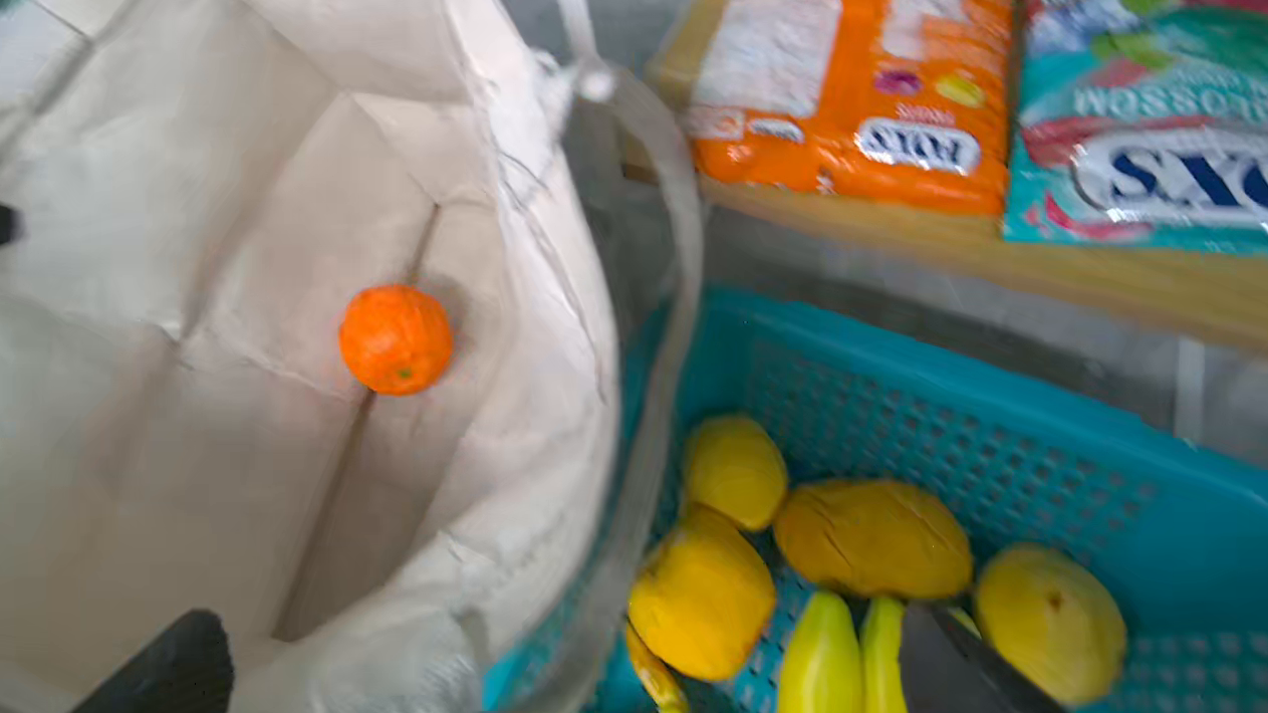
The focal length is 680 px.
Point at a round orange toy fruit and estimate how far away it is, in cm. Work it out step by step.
Location: (393, 337)
Endpoints: (339, 340), (453, 340)
Apparent span = 453 − 339 = 114 px
Physical span ≈ 7.1 cm
Depth = focal length × physical span / apparent span = 680 × 7.1 / 114 = 42.4 cm
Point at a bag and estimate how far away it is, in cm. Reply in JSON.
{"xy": [78, 442], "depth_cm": 32.5}
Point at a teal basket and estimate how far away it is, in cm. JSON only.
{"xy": [1236, 706], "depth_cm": 23.7}
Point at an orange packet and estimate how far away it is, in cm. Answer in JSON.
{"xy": [847, 95], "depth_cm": 28.4}
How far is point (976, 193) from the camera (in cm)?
26.0
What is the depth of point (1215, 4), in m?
0.26
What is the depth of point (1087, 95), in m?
0.26
